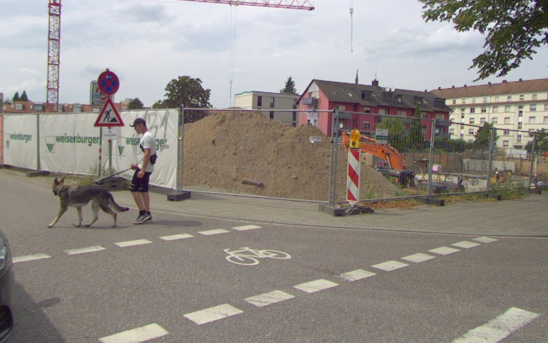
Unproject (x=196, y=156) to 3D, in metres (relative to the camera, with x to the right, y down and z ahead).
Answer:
(-2.67, -0.50, 16.02)

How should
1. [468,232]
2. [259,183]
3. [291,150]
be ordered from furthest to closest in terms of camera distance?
[291,150] → [259,183] → [468,232]

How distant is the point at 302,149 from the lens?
16.7 m

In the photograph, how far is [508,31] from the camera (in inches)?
596

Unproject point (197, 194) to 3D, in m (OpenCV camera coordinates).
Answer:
(-1.82, 0.52, 11.13)

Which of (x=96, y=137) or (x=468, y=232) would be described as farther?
(x=96, y=137)

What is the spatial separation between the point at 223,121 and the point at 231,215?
8914mm

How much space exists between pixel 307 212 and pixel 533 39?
11.9 metres

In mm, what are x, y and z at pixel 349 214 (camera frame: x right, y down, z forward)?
(1406, 787, 9243)

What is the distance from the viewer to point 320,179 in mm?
15868

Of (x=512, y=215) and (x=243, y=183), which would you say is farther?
(x=243, y=183)

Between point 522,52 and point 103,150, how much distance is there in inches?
557

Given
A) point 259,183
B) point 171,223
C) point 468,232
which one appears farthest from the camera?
point 259,183

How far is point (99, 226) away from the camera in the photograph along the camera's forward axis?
716cm

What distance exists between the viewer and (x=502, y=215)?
10.2 m

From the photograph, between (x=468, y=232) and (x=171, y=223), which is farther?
(x=468, y=232)

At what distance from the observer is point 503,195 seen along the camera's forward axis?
14.0 meters

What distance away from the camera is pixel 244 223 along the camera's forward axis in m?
8.02

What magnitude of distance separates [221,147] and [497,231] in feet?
31.7

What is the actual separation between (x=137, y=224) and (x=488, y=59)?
15.0 meters

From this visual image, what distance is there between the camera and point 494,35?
1511 centimetres

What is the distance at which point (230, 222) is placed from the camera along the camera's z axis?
8.04m

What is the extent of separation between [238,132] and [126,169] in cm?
913
